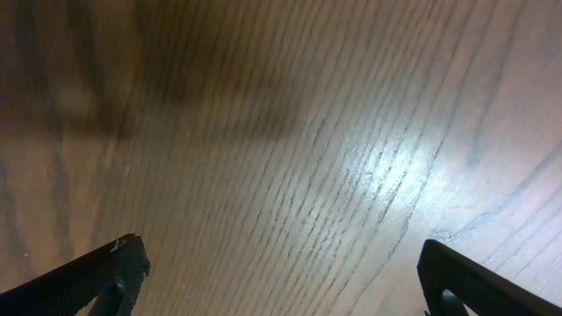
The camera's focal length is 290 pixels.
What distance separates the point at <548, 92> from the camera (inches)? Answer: 5.7
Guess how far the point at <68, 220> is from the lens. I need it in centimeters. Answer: 14.4
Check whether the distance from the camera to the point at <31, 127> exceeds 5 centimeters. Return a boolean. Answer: True
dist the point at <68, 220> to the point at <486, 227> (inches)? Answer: 9.3
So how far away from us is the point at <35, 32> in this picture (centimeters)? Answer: 11.4
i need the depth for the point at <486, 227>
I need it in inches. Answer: 6.8
